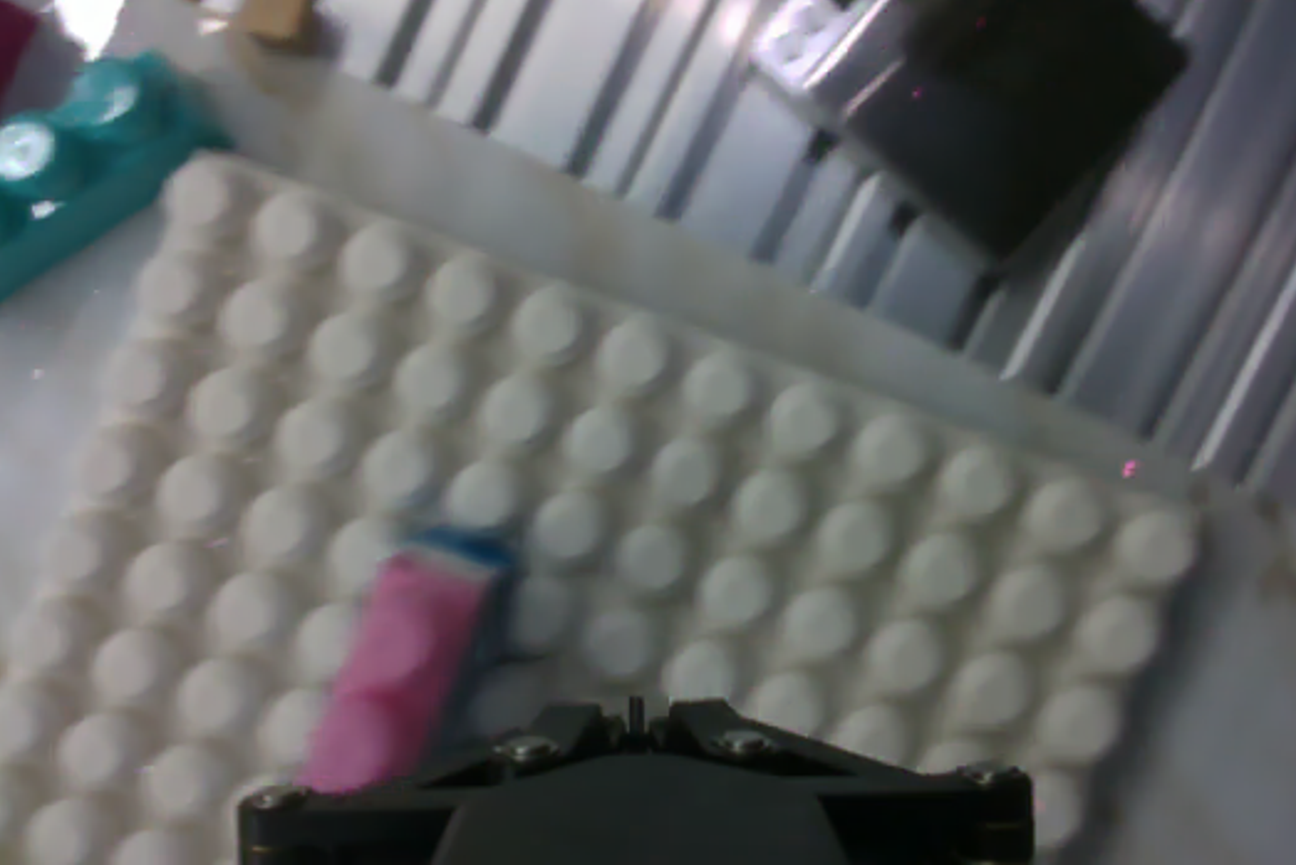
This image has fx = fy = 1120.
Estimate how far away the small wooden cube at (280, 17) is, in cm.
38.8
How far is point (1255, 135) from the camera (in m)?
0.42
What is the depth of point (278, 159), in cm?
42.2
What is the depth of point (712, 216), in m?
0.42
